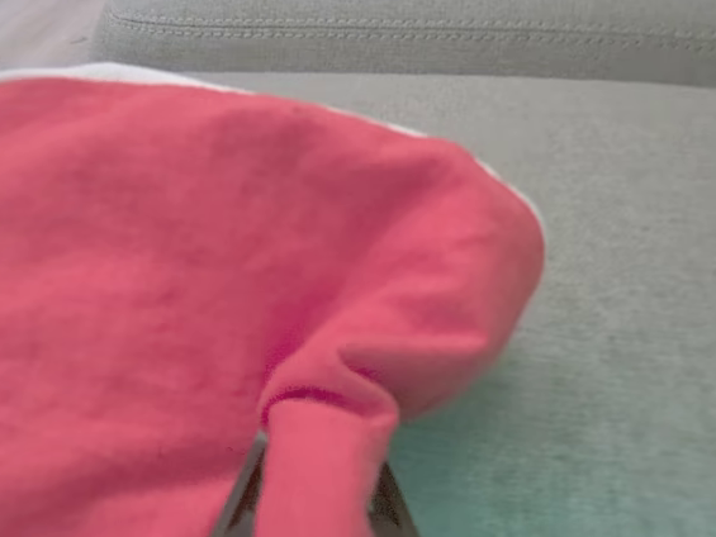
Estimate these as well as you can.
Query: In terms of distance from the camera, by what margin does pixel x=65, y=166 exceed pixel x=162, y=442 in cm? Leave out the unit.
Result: 2.0
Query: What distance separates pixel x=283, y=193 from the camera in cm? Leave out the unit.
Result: 11.1
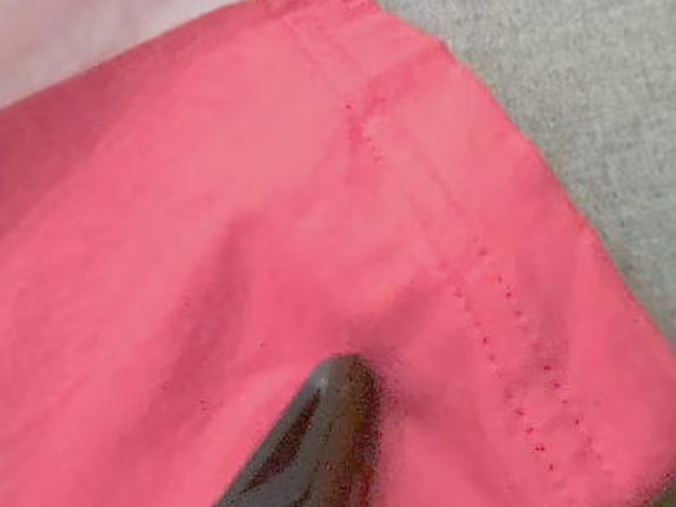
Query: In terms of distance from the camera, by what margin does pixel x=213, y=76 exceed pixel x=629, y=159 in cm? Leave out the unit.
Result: 4.0
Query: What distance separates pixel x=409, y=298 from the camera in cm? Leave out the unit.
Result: 10.5
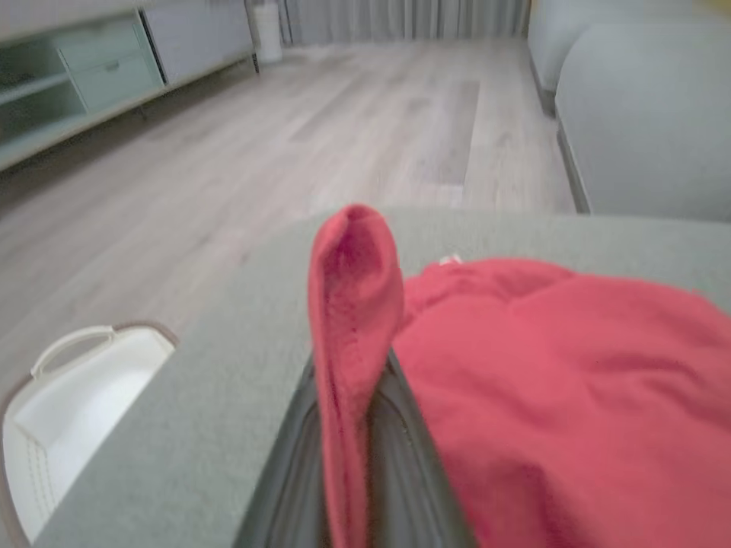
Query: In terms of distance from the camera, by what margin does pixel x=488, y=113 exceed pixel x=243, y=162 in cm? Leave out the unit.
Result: 21.3
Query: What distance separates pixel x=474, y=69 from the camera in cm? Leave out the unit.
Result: 218.3
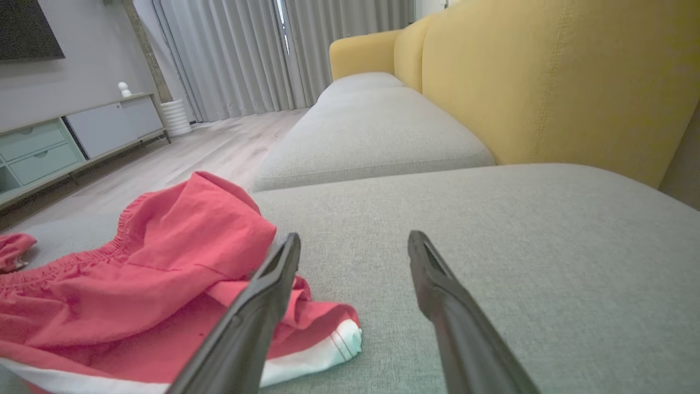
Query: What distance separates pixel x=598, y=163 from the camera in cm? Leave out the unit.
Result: 50.0
